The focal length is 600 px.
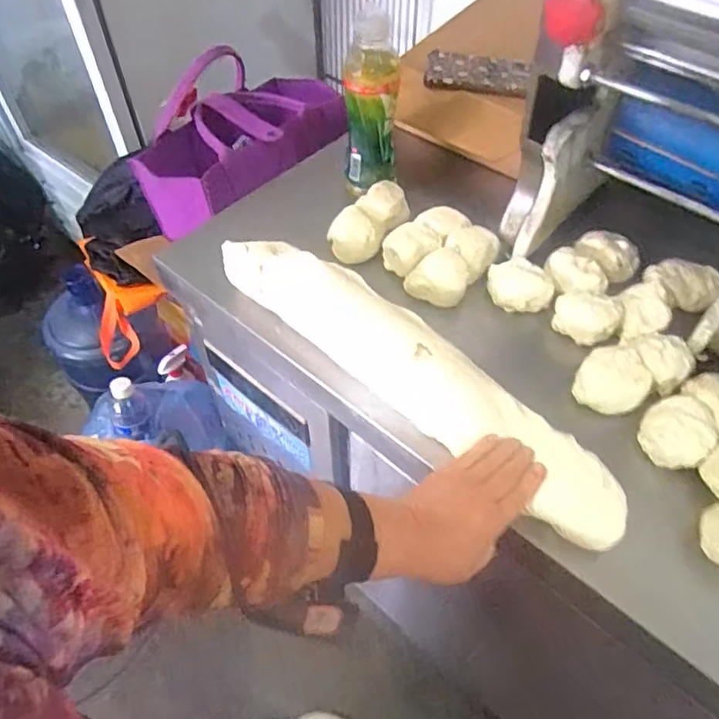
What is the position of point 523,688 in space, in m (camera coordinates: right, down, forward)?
(0.323, 0.646, 1.150)

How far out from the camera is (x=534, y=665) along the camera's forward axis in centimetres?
116.5

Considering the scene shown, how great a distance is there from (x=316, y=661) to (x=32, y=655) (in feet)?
3.888

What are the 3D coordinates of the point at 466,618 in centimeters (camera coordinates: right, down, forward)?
(22.4, 54.5, 123.8)

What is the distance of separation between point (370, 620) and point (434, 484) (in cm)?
90.0

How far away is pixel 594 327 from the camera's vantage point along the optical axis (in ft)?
2.112

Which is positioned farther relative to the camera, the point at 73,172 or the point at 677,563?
the point at 73,172

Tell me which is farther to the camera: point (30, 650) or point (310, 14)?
point (310, 14)

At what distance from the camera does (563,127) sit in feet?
1.947

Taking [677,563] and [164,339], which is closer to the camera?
[677,563]

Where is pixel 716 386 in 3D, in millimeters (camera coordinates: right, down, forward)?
(355, 27, 589)

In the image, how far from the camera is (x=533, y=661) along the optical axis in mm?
1168

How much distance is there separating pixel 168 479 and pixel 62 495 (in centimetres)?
8.7

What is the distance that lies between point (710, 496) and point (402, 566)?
311mm

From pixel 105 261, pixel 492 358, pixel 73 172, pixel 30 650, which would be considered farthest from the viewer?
pixel 73 172

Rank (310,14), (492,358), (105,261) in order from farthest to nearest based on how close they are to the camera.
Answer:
(310,14)
(105,261)
(492,358)

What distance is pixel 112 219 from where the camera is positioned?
122.7cm

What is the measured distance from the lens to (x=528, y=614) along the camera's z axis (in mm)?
1207

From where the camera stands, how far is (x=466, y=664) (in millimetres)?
1201

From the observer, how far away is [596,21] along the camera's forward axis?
47.2cm

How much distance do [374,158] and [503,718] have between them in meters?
1.049

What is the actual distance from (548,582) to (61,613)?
1182mm

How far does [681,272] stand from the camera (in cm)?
68.6
